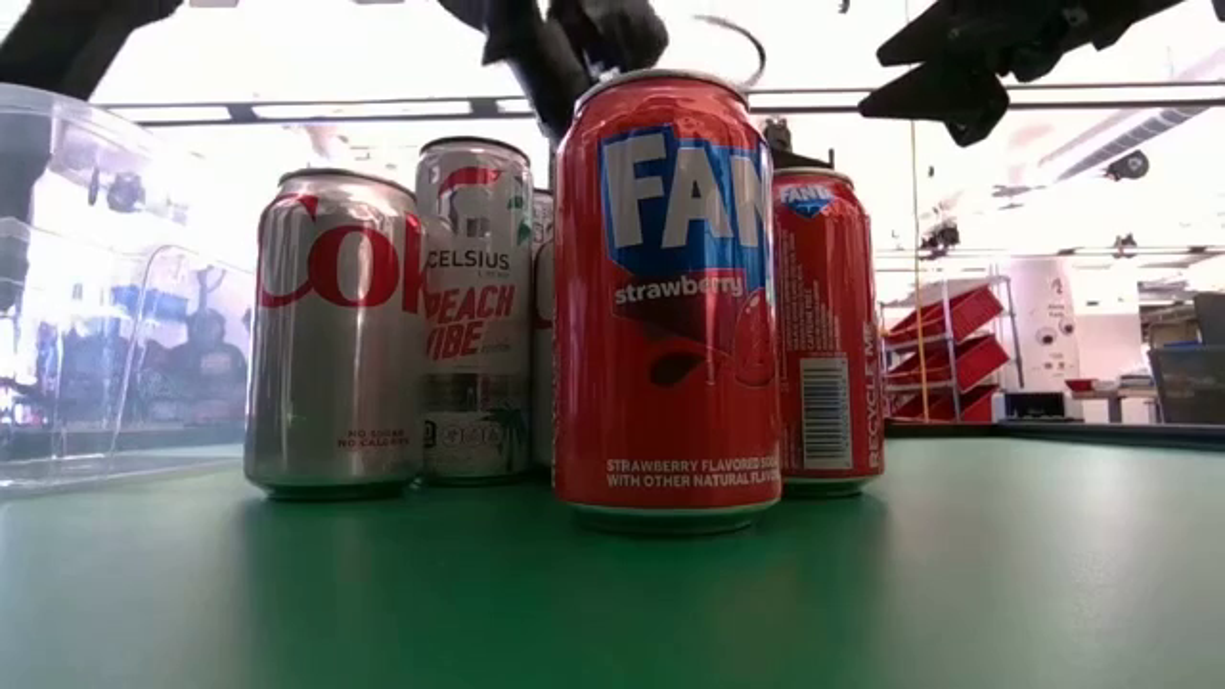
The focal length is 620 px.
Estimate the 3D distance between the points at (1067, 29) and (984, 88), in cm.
8.1
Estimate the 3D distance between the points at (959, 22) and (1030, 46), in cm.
8.1
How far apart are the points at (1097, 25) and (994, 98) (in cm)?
7.0
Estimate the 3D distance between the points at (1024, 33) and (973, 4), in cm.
3.1
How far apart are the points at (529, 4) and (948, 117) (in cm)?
32.5
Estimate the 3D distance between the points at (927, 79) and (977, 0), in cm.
6.8
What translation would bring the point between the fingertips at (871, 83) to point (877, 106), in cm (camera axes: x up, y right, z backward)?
-0.5, 1.3, -2.2
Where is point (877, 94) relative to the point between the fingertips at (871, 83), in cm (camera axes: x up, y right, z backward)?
0.3, 1.3, -2.4
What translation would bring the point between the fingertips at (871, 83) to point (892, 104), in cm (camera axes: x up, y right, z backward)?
-0.5, 2.2, -2.1
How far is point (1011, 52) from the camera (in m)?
0.375
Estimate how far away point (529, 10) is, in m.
0.509
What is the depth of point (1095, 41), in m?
0.377
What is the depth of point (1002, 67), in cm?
38.8
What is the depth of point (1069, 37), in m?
0.348
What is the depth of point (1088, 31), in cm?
35.2
